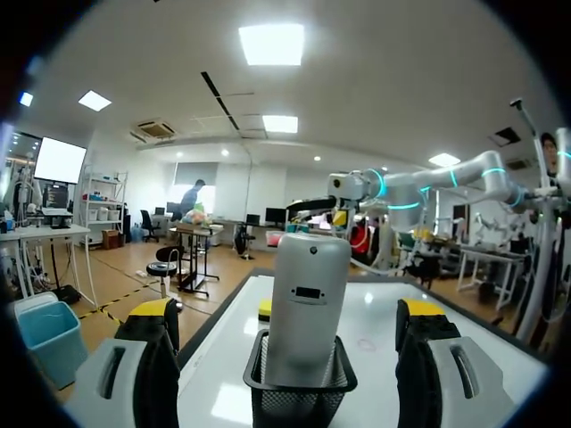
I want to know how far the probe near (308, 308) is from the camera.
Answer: 0.10m.
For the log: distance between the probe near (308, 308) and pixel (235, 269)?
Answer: 3.38m.
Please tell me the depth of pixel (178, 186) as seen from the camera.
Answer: 4.69m.
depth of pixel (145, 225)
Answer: 3.98m.
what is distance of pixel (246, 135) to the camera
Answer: 3.67m.
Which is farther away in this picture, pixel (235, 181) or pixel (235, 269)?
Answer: Pixel (235, 181).
